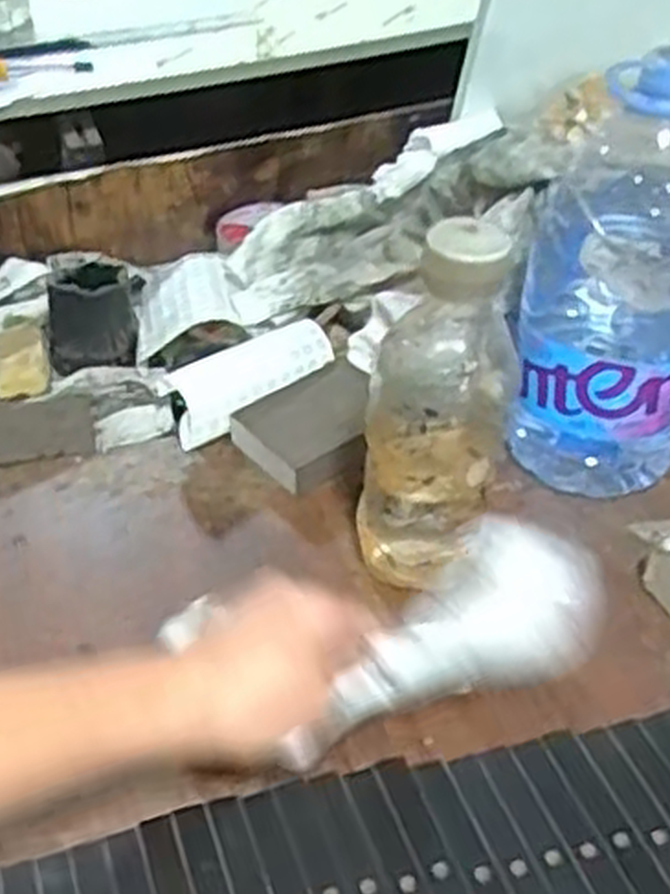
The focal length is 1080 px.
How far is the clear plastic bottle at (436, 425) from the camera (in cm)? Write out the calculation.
Edges: (482, 219), (393, 586)
Physical size ≈ 19.4 cm
Size in the image = √((482 − 393)² + (586 − 219)²) = 378 px
Depth = focal length × physical size ÷ size in the image = 1080 × 19.4 ÷ 378 = 55.4 cm
